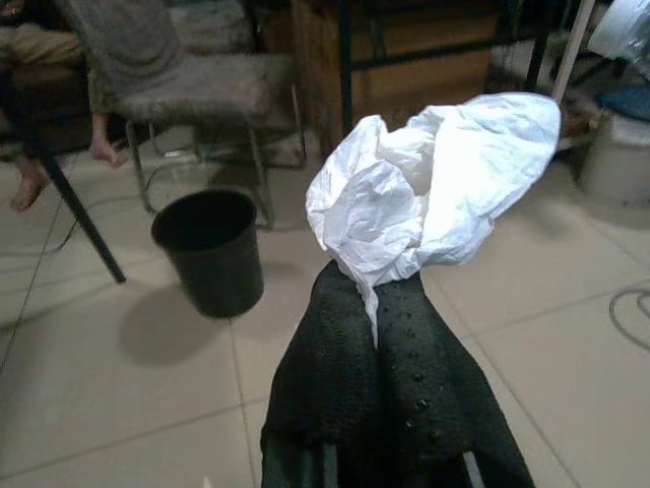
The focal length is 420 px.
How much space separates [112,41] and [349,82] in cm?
65.0

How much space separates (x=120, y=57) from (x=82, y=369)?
0.817 metres

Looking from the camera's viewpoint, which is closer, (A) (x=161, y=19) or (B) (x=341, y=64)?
(B) (x=341, y=64)

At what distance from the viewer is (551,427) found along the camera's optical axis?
2.685 feet

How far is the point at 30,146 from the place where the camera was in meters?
0.867

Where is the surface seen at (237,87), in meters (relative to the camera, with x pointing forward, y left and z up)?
(1.103, 0.243, 0.412)

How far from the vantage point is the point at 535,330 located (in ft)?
3.169

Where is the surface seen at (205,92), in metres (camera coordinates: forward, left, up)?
(1.095, 0.325, 0.398)

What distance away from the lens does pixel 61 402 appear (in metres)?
0.915

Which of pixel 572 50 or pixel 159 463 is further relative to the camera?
pixel 572 50

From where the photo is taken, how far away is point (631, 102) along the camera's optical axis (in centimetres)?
111.2

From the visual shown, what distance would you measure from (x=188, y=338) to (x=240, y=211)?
33.8 cm

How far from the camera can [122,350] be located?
100.1 cm

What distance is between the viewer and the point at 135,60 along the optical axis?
3.829 feet

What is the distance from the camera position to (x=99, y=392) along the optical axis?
3.031 feet

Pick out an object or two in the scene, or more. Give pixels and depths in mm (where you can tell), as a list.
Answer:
- crumpled white tissue [433, 182]
- bin [208, 250]: 876 mm

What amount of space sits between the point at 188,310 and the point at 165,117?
20.48 inches
